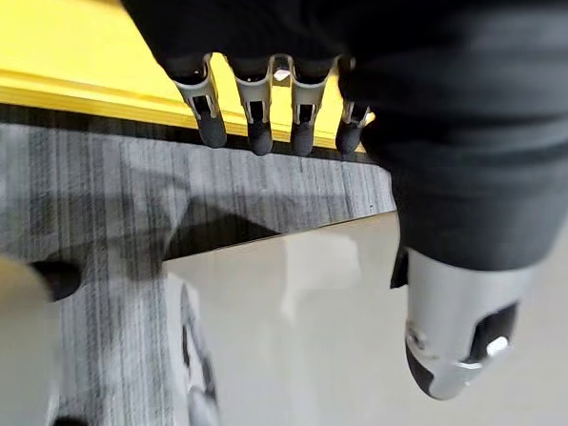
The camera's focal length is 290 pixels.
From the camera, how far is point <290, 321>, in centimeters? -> 19.9 centimeters, roughly.
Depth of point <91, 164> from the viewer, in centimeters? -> Its depth is about 52.5 centimeters.
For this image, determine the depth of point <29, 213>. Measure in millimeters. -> Point <29, 213> sits about 471 millimeters away.
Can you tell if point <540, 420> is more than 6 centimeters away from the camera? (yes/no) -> Yes
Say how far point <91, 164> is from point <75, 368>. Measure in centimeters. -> They're about 33.7 centimeters apart.
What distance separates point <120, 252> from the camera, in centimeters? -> Maybe 52.1 centimeters.
